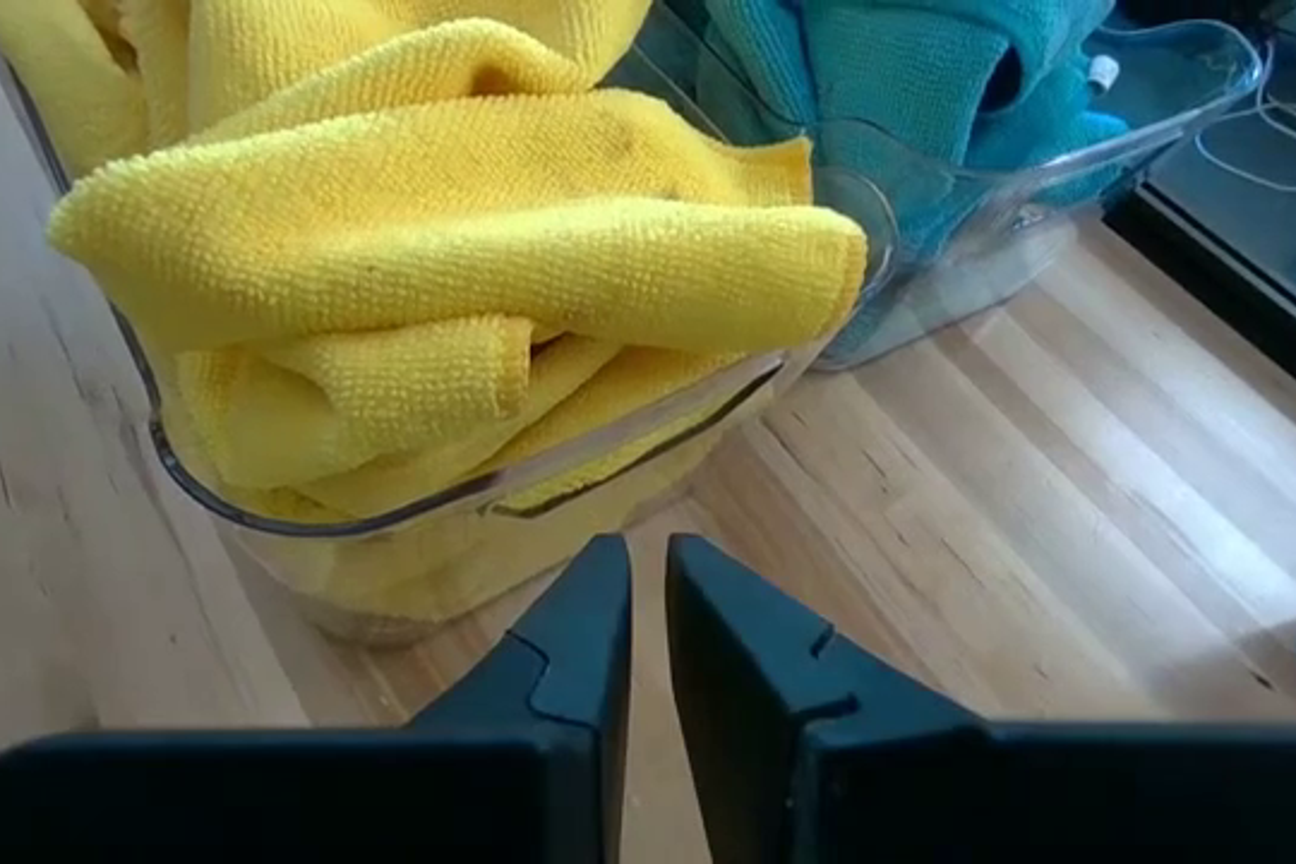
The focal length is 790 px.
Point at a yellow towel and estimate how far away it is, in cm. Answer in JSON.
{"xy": [373, 205], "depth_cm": 14.5}
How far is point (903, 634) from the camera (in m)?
0.25
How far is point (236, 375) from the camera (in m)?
0.15
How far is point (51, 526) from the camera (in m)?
0.23
